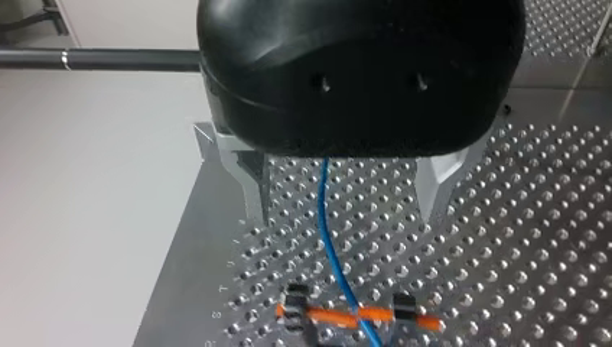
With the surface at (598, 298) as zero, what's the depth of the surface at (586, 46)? 23.1 cm
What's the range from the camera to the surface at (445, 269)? 30.7 cm
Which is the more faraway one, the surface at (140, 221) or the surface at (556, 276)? The surface at (140, 221)
